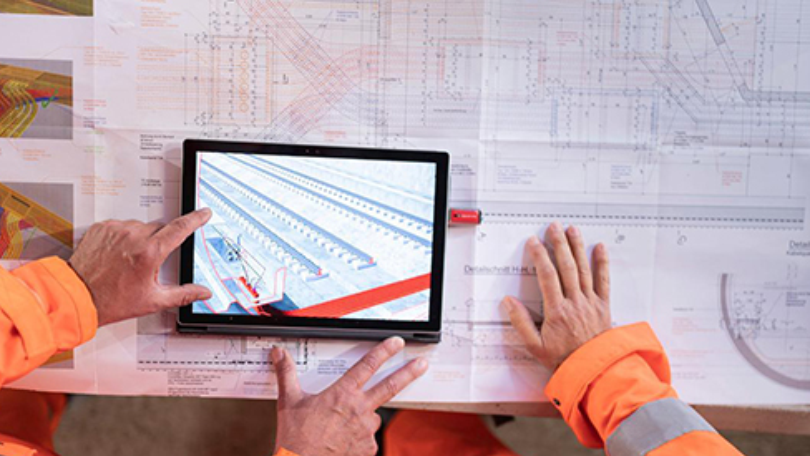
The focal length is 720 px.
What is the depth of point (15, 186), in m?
0.816
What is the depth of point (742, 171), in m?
0.845
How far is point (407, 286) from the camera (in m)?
0.813
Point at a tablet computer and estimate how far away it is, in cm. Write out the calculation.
Pixel: (314, 239)
Endpoints: (188, 239), (444, 249)
Size in pixels = √((444 − 188)² + (249 − 239)²) = 256 px
Actual size ≈ 28.8 cm
Depth = focal length × actual size / size in pixels = 720 × 28.8 / 256 = 81.0 cm
